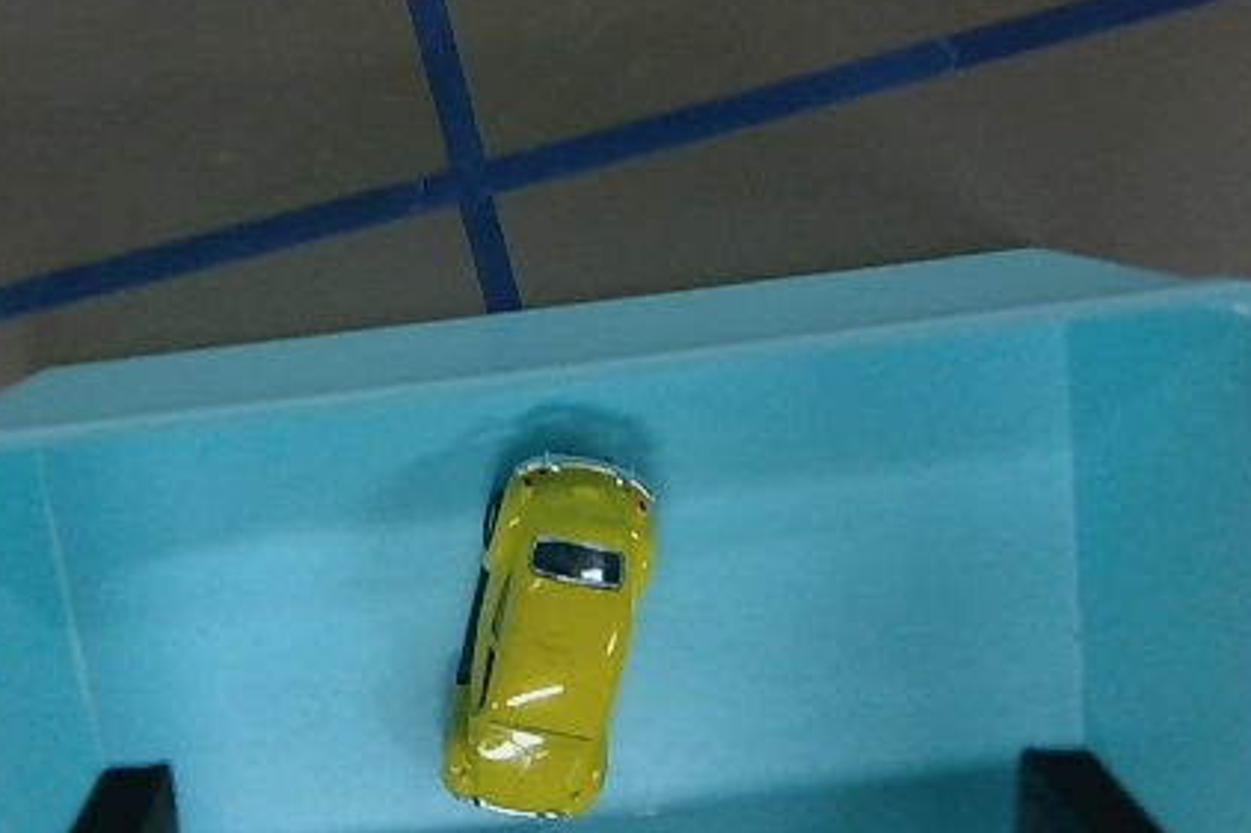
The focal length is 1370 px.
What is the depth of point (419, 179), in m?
0.373
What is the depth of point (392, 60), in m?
0.367
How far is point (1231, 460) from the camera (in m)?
0.310
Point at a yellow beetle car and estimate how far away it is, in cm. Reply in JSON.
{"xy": [570, 520], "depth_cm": 36.4}
